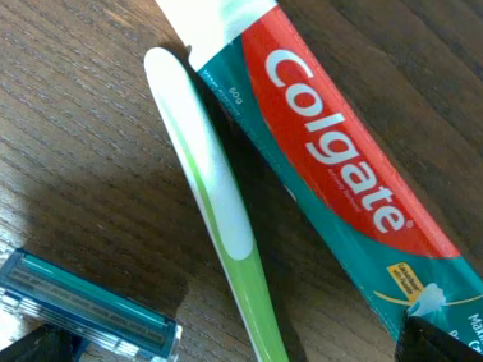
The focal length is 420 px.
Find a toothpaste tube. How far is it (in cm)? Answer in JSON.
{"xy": [415, 278], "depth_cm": 9.6}
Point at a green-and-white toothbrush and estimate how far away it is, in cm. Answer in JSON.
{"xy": [193, 136], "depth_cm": 9.4}
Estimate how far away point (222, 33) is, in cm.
8.1
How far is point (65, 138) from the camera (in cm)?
9.6
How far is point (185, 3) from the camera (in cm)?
8.2
